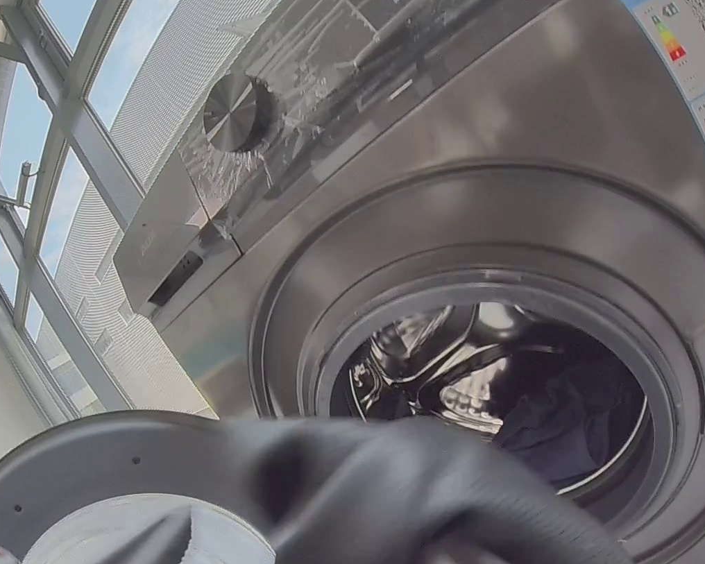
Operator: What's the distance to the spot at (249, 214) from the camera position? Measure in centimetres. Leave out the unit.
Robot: 27.5
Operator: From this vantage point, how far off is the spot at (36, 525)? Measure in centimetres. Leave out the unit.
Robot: 20.1
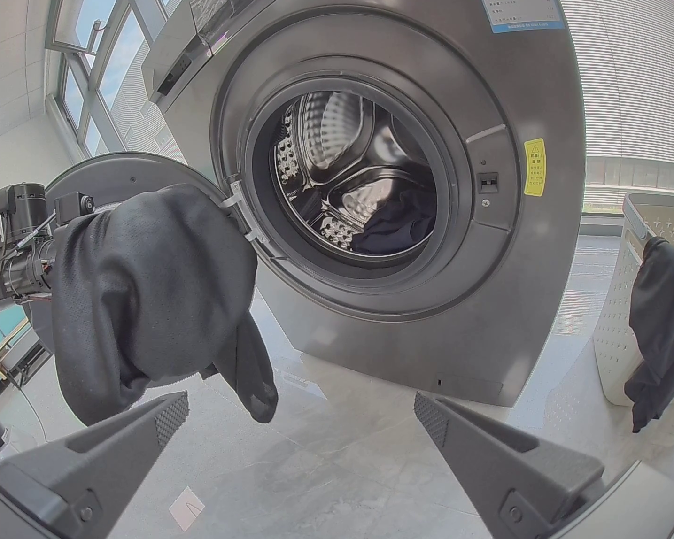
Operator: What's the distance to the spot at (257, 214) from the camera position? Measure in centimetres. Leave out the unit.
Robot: 41.5
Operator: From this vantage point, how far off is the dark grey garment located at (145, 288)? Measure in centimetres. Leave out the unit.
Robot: 11.8
